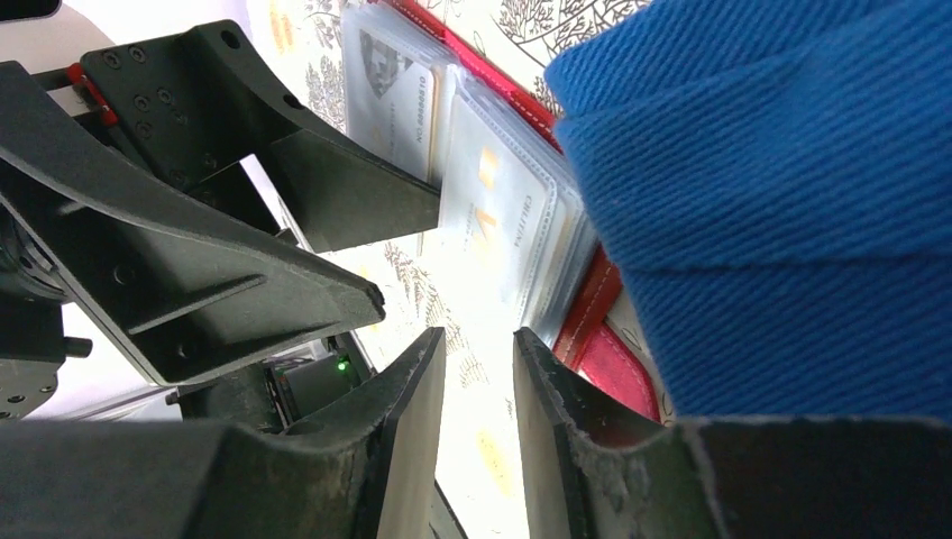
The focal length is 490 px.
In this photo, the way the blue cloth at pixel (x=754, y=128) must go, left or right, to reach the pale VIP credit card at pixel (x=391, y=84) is left.
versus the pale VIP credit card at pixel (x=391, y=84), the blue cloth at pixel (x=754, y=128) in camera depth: closer
